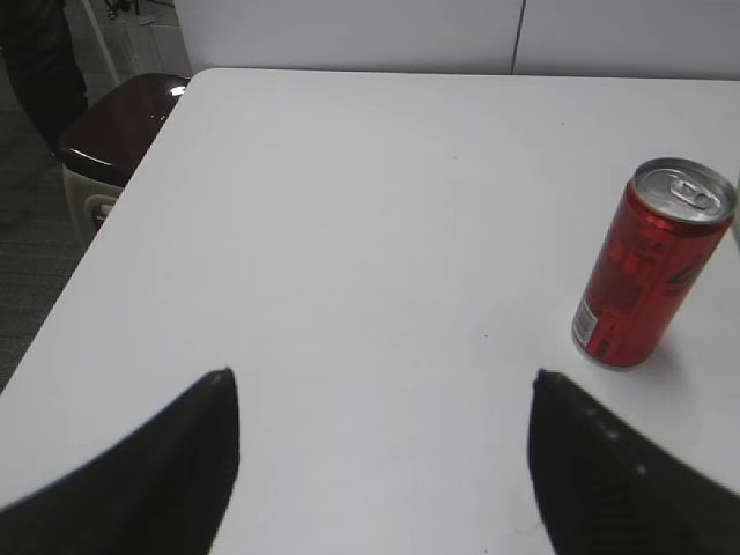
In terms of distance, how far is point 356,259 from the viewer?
47.1 cm

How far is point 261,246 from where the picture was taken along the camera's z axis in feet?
1.57

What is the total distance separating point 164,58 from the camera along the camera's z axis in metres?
1.72

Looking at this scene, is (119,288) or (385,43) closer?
(119,288)

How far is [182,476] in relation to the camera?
0.09 meters

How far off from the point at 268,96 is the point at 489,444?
0.45 m

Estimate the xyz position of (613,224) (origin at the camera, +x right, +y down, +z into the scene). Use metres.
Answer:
(0.146, -0.020, 0.344)

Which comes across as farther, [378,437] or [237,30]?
[237,30]

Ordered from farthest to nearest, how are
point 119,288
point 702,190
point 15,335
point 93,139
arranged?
point 15,335, point 93,139, point 119,288, point 702,190

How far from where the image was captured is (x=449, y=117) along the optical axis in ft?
2.00

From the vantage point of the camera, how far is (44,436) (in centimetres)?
36.6

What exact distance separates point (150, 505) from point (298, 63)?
25.94 inches

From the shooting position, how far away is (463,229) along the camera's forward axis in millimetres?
494

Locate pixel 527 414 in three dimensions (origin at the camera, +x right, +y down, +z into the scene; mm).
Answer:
(103, 102, 375)

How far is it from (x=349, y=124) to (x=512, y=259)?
0.785 ft

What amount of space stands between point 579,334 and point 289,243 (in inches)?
9.45

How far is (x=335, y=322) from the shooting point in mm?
427
